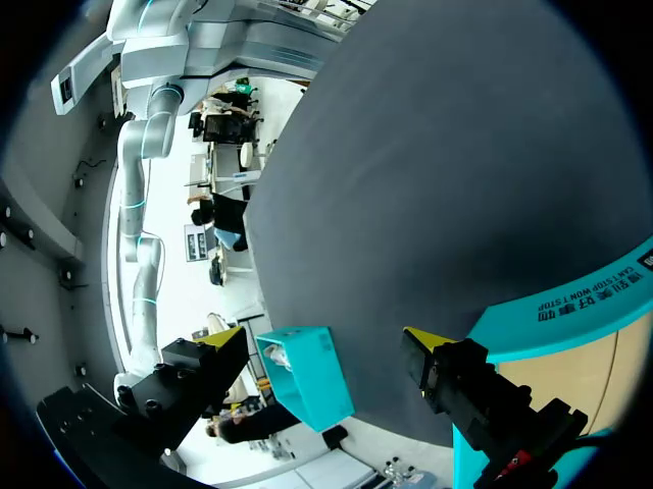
Depth-wise, which is further back, the point at x=200, y=139 or the point at x=228, y=301?
the point at x=200, y=139
When you look at this photo, can you tell me which of the two, the point at x=191, y=269 or the point at x=439, y=324, is positioned farther away from the camera that took it?
the point at x=191, y=269
Distance of the point at x=344, y=213 from camera < 10 inches?
no
Does the point at x=289, y=336 lie beyond 49 inches of the camera?
no
How far are the point at x=228, y=301 and the point at x=289, y=336 from each other, in inches? Write numbers in words.
one hundred ten inches
Guess how far the point at x=448, y=302 is from the lens. Measure in inches. Write numbers in words.
eleven inches
dist the point at x=200, y=139 to the point at x=344, y=213, in inches? Write numbers in words.
one hundred seventy-seven inches
